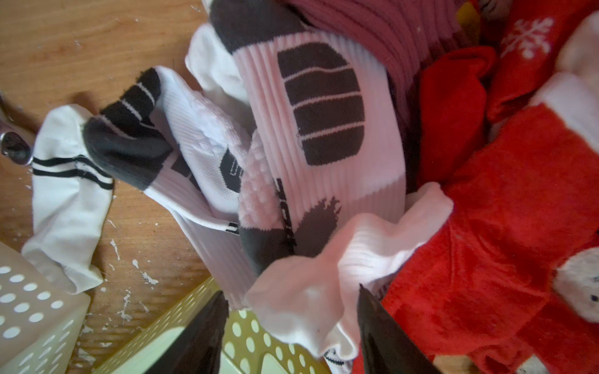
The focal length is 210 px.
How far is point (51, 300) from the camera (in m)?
0.201
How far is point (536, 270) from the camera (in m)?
0.122
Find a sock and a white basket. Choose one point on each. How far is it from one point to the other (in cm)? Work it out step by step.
Sock: at (73, 186), depth: about 20.1 cm
White basket: at (53, 310), depth: about 19.5 cm
Offset across the image: about 10.9 cm
Depth offset = 20.1 - 19.5 = 0.6 cm
Distance = sqrt(offset across the image^2 + depth offset^2) = sqrt(10.9^2 + 0.6^2) = 10.9 cm
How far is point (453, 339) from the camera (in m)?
0.135
